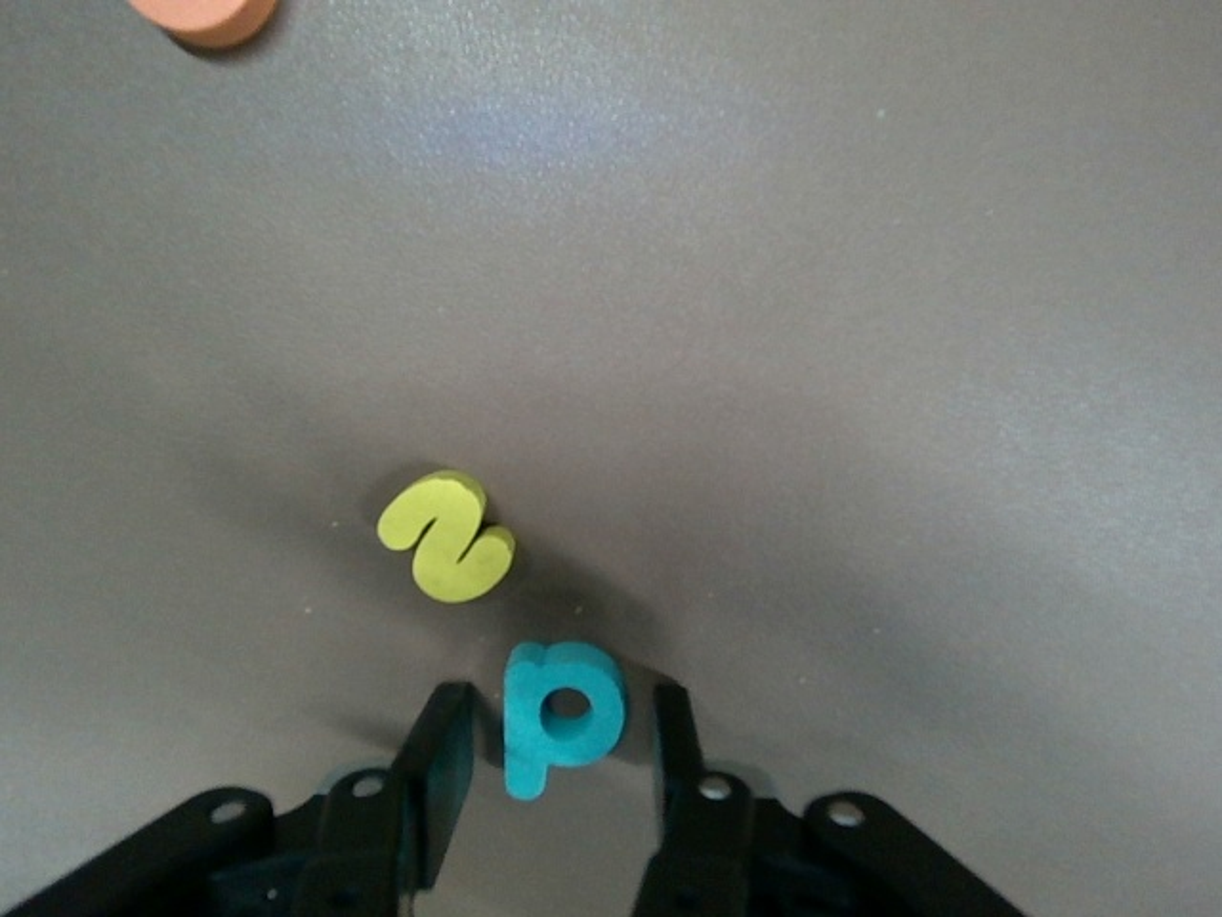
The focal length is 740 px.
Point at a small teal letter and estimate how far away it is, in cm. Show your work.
Pixel: (545, 740)
Edge pixels: (505, 721), (623, 721)
Apparent size = 623 − 505 = 118 px
Physical size ≈ 2.4 cm
Distance = focal length × physical size / apparent size = 740 × 2.4 / 118 = 15.1 cm
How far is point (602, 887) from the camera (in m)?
0.167
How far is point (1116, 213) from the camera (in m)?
0.138
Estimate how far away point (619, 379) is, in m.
0.143
